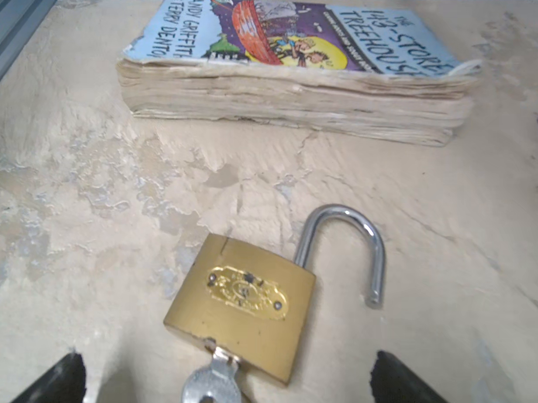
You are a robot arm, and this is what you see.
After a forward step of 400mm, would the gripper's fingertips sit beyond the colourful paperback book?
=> Yep.
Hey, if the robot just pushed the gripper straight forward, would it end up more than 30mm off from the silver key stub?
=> Nope.
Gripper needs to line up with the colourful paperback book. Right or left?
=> Right.
